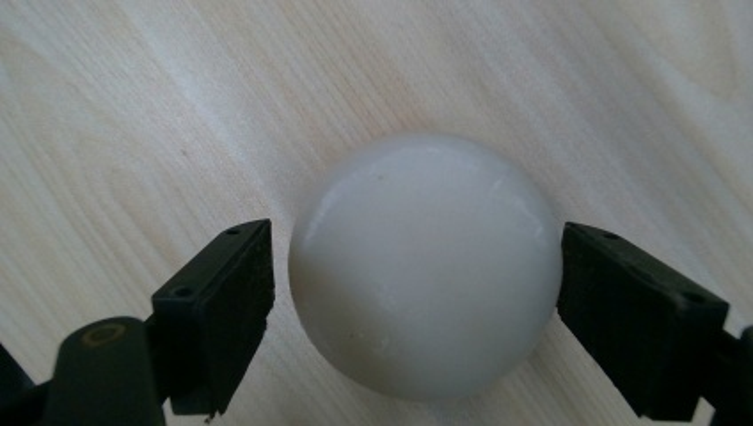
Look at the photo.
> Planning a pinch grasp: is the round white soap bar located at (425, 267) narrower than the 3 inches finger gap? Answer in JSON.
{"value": true}
